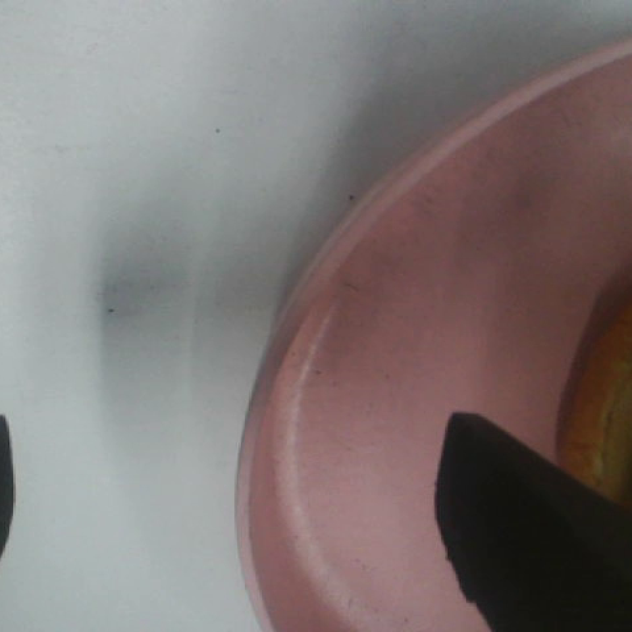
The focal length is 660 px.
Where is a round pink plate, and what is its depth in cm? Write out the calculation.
Pixel: (421, 354)
Endpoints: (311, 268), (570, 384)
Size in the image = √((570 − 311)² + (384 − 268)²) = 284 px
Real size ≈ 7.3 cm
Distance = focal length × real size / size in the image = 660 × 7.3 / 284 = 17.0 cm
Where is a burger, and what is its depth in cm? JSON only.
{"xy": [608, 395], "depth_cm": 15.1}
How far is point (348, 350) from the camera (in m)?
0.165
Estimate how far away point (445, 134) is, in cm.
15.5
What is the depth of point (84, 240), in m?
0.159
